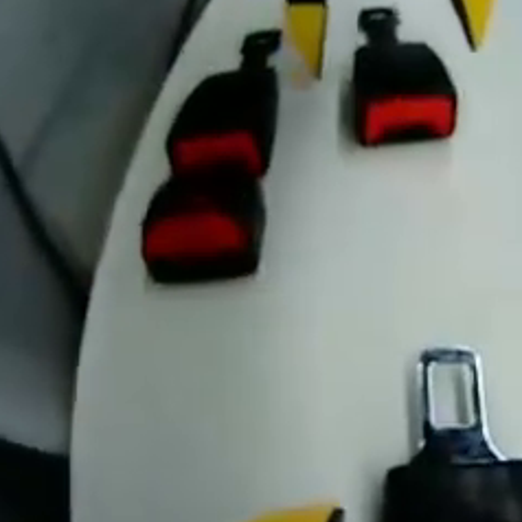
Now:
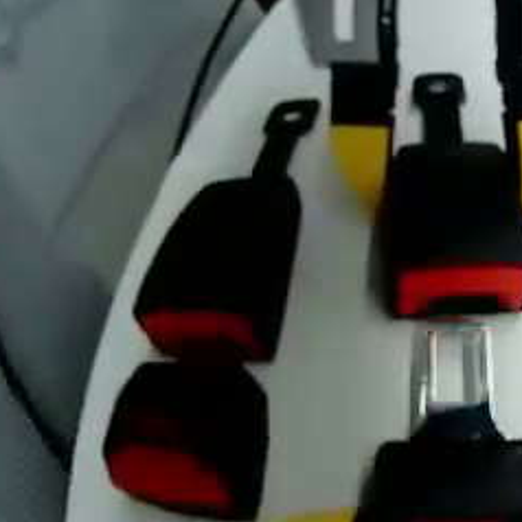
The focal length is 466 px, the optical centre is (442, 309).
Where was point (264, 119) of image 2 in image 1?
[240, 44]
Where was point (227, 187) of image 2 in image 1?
[221, 76]
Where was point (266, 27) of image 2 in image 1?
out of view
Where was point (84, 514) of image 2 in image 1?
[103, 320]
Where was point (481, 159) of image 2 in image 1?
[412, 44]
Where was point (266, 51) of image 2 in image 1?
out of view
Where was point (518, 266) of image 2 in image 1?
[441, 94]
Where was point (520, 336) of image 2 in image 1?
[446, 152]
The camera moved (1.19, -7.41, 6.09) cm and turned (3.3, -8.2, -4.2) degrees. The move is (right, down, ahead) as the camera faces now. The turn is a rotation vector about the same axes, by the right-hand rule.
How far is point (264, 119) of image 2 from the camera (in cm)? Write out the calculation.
In image 1: (240, 44)
Lens distortion: too large to triangulate
Estimated depth ≈ 23.1 cm
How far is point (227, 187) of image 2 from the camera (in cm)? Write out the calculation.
In image 1: (221, 76)
Lens distortion: too large to triangulate
Estimated depth ≈ 17.1 cm
